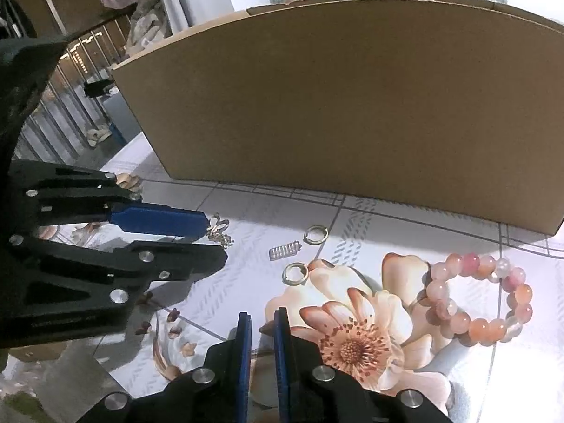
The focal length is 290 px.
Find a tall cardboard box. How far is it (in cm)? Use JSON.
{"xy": [356, 106], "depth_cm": 11.5}
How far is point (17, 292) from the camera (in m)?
0.074
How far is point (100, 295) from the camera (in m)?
0.094
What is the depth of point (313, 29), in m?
0.090
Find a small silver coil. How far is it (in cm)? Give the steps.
Location: (284, 250)
Opposite edges: (268, 256), (301, 245)
Size in pixels = √((301 − 268)² + (256 − 245)²) = 35 px
Physical size ≈ 1.9 cm
Distance = focal length × physical size / size in pixels = 290 × 1.9 / 35 = 15.7 cm
